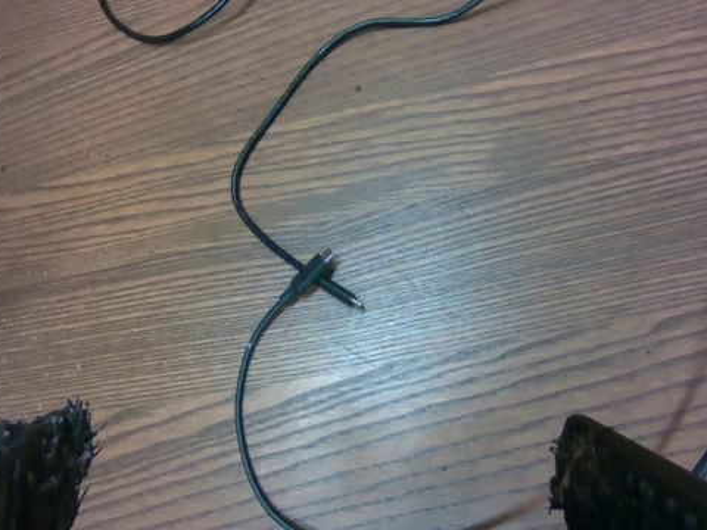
Along the viewing direction, how far away is the surface at (x=461, y=457)? [centimetres] Reply in plain English.
Answer: From where the picture was taken, the surface at (x=461, y=457) is about 25.4cm away.
Along the viewing direction, how far away is the surface at (x=380, y=33)? [centimetres] Reply in plain English.
Answer: From where the picture was taken, the surface at (x=380, y=33) is about 32.2cm away.
Along the viewing direction, how far away is the surface at (x=414, y=457)? [centimetres] Reply in plain English.
Answer: From where the picture was taken, the surface at (x=414, y=457) is about 25.6cm away.
Along the viewing direction, how far away is the surface at (x=58, y=68)? [centimetres] Reply in plain English.
Answer: From where the picture was taken, the surface at (x=58, y=68) is about 34.7cm away.
